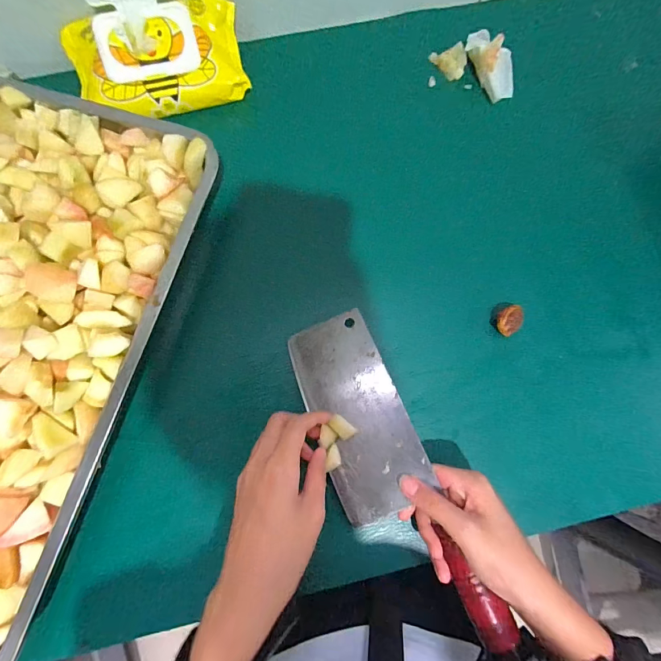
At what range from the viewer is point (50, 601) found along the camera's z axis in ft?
1.016

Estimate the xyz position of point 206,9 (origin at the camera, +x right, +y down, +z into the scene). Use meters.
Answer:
(-0.131, -0.337, 0.380)

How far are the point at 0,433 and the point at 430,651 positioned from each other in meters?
0.420

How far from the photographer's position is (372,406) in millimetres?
325

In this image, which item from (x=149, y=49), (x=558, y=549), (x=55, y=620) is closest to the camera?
(x=55, y=620)

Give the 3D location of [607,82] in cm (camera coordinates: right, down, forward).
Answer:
(32.7, -29.3, 42.7)

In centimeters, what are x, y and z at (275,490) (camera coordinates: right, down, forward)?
(-3.7, 10.8, 24.4)

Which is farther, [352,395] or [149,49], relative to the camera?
[149,49]

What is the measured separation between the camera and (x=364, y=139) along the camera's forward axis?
45.6cm

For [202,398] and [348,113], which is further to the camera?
[348,113]

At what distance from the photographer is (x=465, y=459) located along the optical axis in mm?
341

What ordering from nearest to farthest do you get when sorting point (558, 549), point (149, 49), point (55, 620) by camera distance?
point (55, 620) < point (149, 49) < point (558, 549)

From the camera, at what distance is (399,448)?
12.27 inches

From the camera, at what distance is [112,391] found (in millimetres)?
307

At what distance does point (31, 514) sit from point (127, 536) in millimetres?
86

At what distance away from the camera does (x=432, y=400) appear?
0.361 m

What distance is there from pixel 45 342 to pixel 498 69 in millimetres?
529

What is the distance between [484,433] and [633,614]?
3.310 feet

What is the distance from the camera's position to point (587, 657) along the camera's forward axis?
23.5 centimetres

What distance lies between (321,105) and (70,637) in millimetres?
589

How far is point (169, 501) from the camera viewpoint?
14.58 inches

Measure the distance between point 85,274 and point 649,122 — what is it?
2.044 ft
